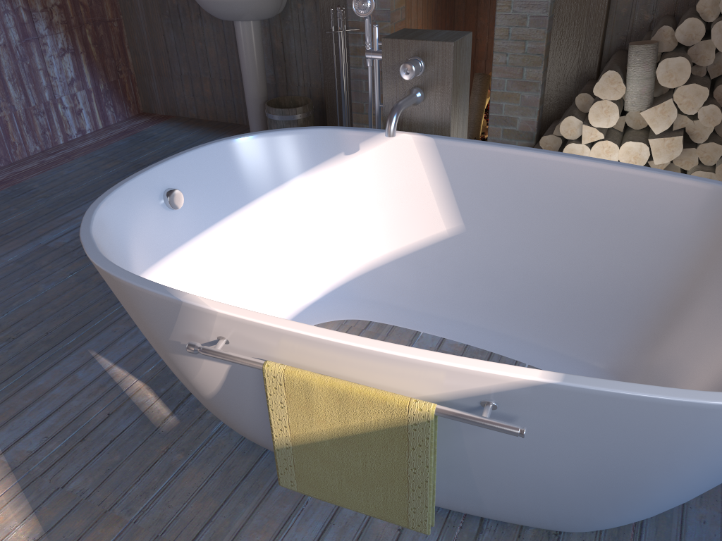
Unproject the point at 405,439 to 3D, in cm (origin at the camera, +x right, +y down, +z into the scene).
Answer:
(9, 33, 121)

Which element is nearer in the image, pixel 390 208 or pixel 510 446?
pixel 510 446

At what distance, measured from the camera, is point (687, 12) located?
282cm

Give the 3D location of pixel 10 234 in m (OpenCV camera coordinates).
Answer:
(-1.74, -0.18, 3.11)

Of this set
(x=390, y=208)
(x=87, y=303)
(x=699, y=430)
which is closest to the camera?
(x=699, y=430)

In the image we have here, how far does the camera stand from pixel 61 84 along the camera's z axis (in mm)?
4223

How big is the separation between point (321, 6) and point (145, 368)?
251 centimetres

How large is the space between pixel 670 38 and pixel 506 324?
1572 mm

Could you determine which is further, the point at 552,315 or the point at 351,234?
the point at 351,234

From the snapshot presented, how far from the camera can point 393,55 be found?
2171 millimetres

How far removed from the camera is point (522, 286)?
7.00ft

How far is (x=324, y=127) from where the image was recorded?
2296 mm

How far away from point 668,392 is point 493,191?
117 cm

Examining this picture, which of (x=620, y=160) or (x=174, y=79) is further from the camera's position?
(x=174, y=79)

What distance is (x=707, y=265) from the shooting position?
69.7 inches

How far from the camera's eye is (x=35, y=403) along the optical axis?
6.67 feet

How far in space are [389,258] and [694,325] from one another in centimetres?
103

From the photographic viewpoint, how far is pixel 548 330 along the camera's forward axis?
2109 mm

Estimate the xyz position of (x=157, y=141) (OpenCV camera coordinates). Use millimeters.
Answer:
(-1387, -882, 4264)

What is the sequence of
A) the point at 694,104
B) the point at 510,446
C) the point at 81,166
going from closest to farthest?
the point at 510,446
the point at 694,104
the point at 81,166

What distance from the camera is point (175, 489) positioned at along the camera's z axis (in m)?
1.71

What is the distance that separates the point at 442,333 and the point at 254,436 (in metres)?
0.85

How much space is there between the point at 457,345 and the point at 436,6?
115 inches
